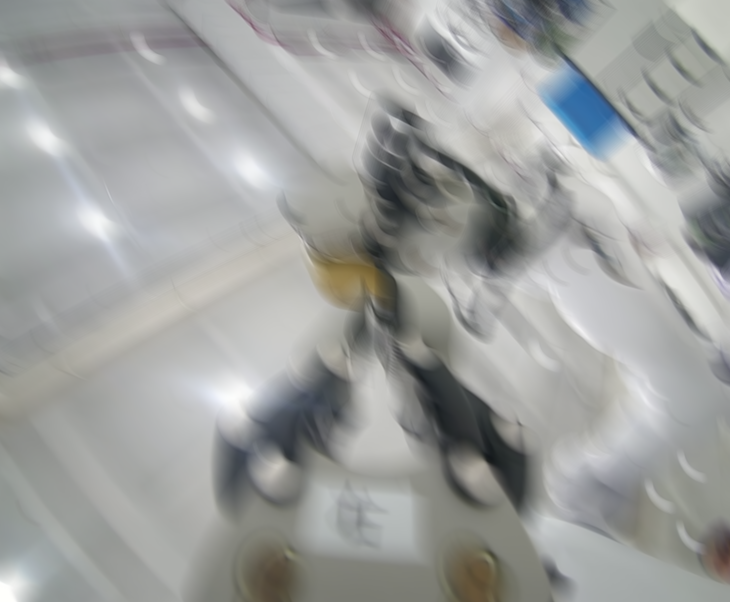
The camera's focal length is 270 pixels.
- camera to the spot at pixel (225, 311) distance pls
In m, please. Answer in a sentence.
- The camera's distance to the spot at pixel (225, 311) comes out to 2.61 metres.
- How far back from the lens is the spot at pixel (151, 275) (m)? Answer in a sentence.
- The estimated depth of the spot at pixel (151, 275) from the camera is 2.46 metres.
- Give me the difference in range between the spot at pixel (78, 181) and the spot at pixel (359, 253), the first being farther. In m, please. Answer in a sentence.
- Depth-wise, the spot at pixel (78, 181) exceeds the spot at pixel (359, 253) by 2.28 metres.
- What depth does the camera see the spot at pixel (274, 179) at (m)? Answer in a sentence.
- The scene depth at the spot at pixel (274, 179) is 3.58 metres.
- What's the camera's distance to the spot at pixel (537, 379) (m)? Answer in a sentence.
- The depth of the spot at pixel (537, 379) is 3.92 metres.
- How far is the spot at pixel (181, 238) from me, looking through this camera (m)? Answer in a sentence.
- Seen from the camera, the spot at pixel (181, 238) lies at a depth of 2.76 metres.
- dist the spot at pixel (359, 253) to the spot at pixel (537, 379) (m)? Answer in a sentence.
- The straight-line distance between the spot at pixel (359, 253) and the spot at pixel (537, 379) is 4.69 metres.
